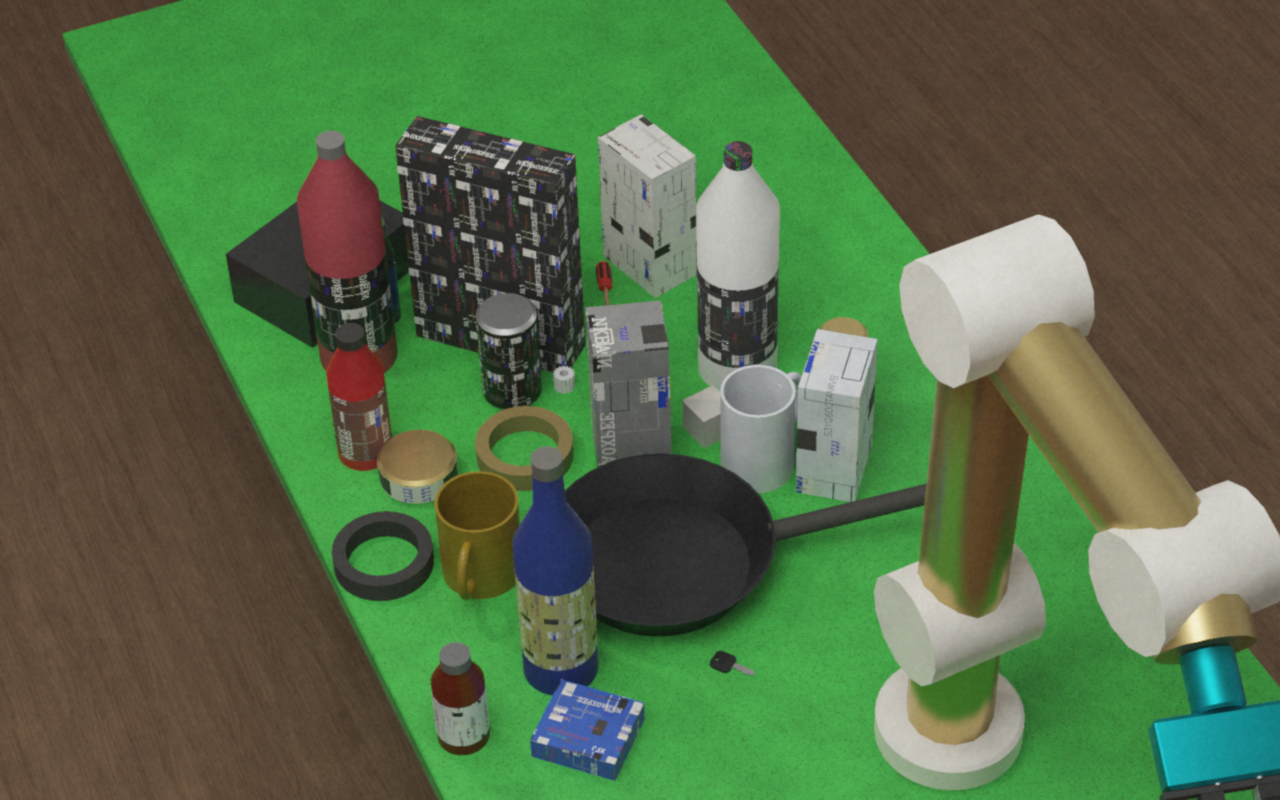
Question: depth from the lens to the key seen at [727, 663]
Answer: 2.71 m.

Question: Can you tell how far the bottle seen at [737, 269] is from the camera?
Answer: 2.86 m.

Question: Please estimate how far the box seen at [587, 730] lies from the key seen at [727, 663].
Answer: 0.17 m.

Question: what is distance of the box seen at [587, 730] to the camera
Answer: 2.62 m.

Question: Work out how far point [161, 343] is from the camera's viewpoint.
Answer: 4.28 m.

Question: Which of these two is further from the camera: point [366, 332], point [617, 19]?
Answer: Point [617, 19].

